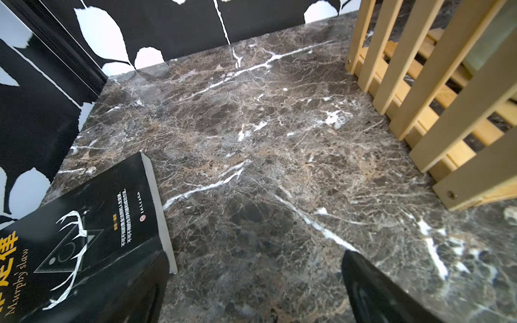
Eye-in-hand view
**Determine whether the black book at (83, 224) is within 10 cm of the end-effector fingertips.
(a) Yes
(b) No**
(b) No

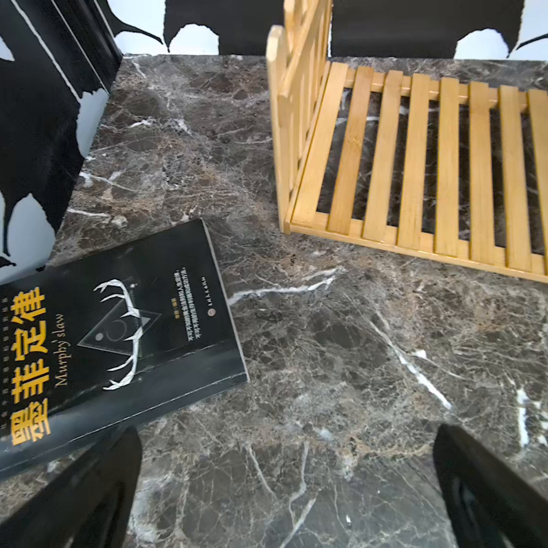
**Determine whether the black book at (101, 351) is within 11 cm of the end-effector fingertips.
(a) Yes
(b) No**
(b) No

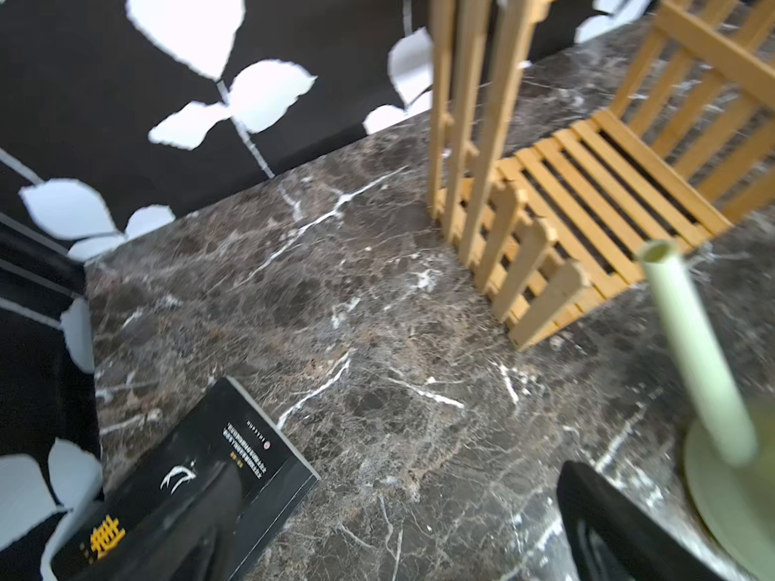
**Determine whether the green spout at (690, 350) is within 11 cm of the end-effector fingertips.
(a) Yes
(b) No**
(b) No

